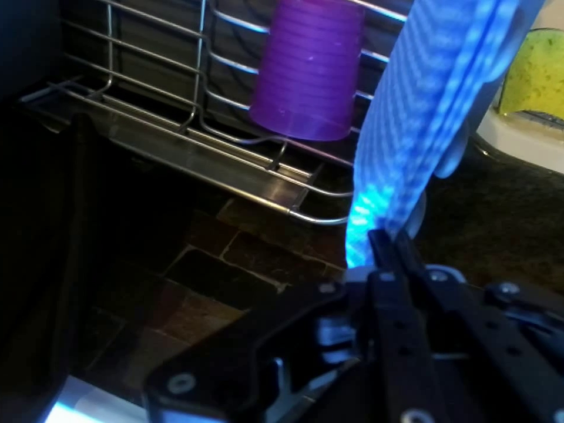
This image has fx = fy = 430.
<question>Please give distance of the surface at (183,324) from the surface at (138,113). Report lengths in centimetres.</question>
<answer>19.1</answer>
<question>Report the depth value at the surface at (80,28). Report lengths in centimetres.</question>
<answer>39.2</answer>
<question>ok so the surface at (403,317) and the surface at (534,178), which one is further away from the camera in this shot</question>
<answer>surface at (534,178)</answer>
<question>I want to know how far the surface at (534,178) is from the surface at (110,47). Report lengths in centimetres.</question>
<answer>39.5</answer>
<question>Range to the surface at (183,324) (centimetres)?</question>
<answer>35.6</answer>
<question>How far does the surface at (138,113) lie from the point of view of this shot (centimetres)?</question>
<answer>39.5</answer>
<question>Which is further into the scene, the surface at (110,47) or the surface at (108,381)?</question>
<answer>surface at (110,47)</answer>
